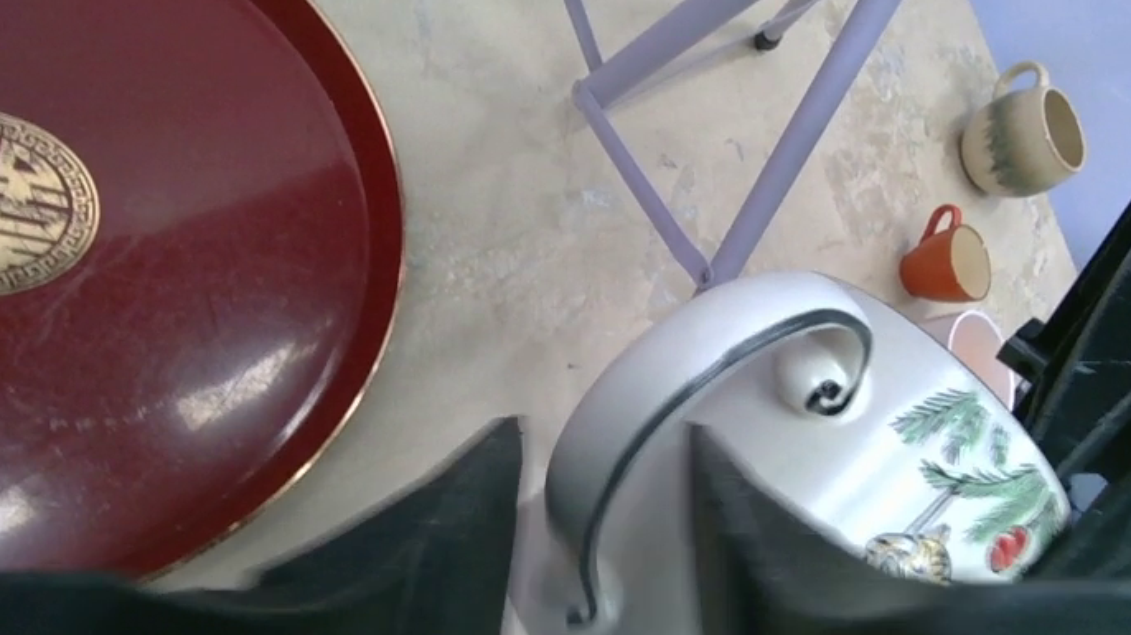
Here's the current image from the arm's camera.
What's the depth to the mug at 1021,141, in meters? The camera is 0.667 meters from the mug at 1021,141.
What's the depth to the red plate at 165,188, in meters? The camera is 0.293 meters from the red plate at 165,188.
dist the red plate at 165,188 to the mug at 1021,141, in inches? About 26.9 inches.
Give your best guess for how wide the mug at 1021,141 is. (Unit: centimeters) Around 11.8 centimeters across.
